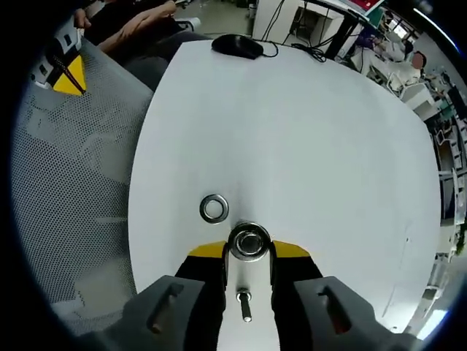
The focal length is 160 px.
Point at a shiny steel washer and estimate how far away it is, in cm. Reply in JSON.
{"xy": [216, 197], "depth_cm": 18.8}
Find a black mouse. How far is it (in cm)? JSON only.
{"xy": [229, 44], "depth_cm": 22.6}
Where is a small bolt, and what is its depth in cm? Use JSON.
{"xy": [244, 296], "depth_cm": 15.2}
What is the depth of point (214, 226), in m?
0.18
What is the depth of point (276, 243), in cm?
10.0
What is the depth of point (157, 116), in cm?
20.8
